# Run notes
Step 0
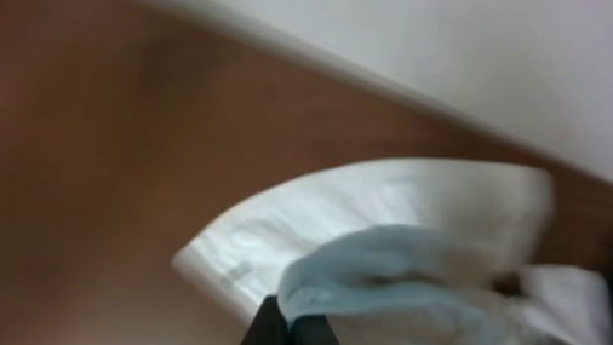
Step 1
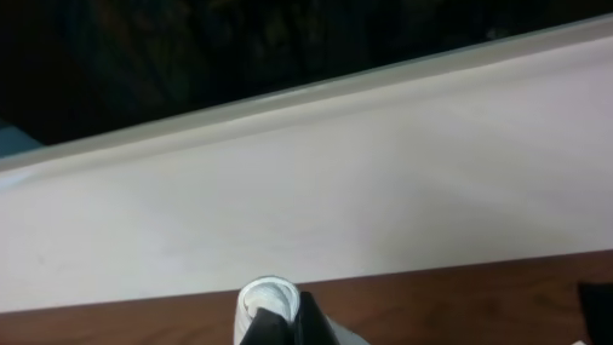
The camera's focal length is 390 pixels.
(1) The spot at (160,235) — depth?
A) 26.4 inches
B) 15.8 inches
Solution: A)
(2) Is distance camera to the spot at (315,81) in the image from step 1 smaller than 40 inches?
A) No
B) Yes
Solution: B)
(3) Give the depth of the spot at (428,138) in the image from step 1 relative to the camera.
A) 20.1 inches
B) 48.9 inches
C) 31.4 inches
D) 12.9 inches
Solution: A)
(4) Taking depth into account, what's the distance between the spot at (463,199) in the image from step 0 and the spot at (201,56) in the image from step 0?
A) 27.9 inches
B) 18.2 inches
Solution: B)
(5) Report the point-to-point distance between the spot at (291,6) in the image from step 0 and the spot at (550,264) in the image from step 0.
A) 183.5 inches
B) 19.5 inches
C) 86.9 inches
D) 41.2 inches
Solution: B)
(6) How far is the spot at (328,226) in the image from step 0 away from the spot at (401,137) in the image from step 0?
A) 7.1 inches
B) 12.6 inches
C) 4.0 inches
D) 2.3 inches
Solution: A)
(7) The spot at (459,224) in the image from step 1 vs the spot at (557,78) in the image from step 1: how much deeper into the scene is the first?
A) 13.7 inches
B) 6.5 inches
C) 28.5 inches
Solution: B)
